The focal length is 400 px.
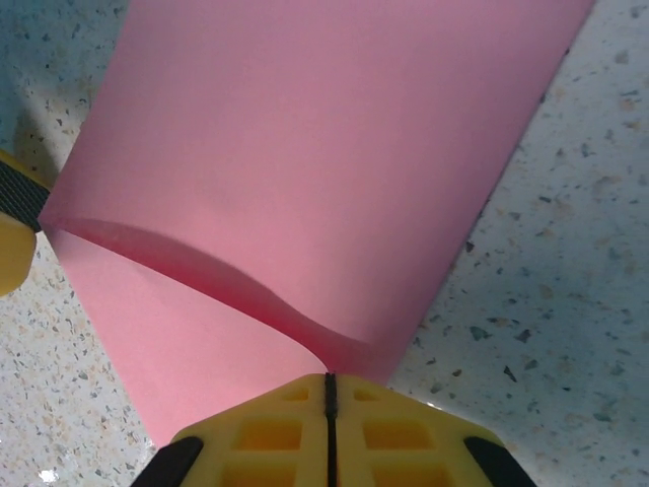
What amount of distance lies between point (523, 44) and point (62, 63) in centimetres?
13.7

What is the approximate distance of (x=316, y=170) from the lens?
10.0 cm

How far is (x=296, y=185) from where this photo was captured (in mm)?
102

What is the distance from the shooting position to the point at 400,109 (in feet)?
0.30

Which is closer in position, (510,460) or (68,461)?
(510,460)

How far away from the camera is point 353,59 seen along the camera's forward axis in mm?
94

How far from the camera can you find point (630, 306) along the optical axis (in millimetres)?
84

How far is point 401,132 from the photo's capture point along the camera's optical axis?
0.305 feet

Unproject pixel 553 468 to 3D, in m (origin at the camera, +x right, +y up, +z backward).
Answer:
(0.054, -0.053, -0.094)

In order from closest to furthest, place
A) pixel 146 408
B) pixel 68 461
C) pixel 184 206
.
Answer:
1. pixel 184 206
2. pixel 146 408
3. pixel 68 461

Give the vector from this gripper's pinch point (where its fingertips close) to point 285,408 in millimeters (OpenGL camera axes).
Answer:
(-9, 5, 20)

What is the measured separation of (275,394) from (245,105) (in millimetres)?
72

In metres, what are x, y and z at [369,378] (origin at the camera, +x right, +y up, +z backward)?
(0.012, -0.035, -0.105)

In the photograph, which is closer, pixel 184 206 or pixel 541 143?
pixel 541 143

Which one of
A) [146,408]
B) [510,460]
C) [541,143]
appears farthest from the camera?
[146,408]

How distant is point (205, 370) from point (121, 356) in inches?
1.45

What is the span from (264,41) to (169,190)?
0.05 metres

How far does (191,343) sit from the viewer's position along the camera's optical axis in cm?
12.0

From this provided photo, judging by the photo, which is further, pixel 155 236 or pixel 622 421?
pixel 155 236

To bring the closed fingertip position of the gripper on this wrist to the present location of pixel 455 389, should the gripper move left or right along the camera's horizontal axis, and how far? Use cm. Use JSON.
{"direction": "right", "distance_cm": 3.1}

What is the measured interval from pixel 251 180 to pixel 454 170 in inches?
2.02

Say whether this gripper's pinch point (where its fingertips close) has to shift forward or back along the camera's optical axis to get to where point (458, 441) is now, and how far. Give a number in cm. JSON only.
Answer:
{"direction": "back", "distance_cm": 3.2}

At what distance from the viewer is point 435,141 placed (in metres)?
0.09

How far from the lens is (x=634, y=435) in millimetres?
87

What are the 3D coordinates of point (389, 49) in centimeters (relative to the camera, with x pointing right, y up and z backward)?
(1.5, 4.6, -9.2)

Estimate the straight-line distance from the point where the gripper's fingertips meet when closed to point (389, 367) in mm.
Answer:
19

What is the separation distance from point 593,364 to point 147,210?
0.402 feet
